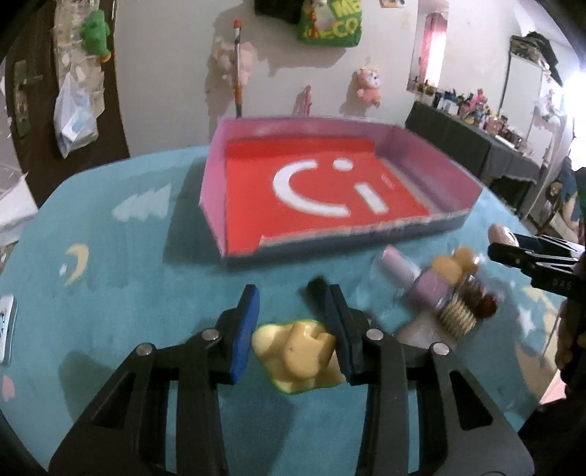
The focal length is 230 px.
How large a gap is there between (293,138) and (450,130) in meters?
1.197

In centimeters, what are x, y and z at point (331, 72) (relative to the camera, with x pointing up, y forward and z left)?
(90.1, 101.9, -22.6)

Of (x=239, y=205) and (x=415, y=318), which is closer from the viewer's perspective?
(x=415, y=318)

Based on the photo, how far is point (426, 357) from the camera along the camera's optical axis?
2.48 inches

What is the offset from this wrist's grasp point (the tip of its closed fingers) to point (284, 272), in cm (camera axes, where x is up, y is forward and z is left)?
(0.1, 5.9, 0.5)

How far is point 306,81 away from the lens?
1.036m

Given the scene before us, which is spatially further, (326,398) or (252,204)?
(252,204)

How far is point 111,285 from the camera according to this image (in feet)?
0.527

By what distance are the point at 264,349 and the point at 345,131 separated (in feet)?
1.183

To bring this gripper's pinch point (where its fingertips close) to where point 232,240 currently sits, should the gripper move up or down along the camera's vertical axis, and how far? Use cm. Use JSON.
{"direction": "up", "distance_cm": 2.8}

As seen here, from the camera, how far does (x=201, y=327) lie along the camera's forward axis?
0.147 meters

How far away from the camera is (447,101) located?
109.7 cm

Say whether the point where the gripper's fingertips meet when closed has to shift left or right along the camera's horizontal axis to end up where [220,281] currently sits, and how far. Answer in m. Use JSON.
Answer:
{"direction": "left", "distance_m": 0.058}

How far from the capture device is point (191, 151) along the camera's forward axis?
1.206 ft

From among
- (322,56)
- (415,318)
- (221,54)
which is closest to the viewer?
(415,318)

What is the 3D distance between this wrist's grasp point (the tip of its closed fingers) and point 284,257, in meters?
0.065

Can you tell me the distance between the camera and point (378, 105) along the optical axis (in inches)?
44.33

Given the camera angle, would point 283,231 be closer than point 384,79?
Yes

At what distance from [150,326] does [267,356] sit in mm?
116

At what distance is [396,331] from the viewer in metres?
0.152

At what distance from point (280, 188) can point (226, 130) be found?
0.433 ft

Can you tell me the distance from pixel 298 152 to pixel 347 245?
20.6cm

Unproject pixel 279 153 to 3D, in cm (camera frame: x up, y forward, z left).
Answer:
(12.5, 33.9, 1.8)

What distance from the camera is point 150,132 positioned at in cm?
101.9

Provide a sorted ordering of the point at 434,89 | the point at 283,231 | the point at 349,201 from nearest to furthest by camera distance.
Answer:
the point at 283,231 → the point at 349,201 → the point at 434,89

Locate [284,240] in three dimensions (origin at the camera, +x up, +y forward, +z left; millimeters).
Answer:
(-5, 162, 5)

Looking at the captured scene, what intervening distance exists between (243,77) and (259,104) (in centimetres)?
22.3
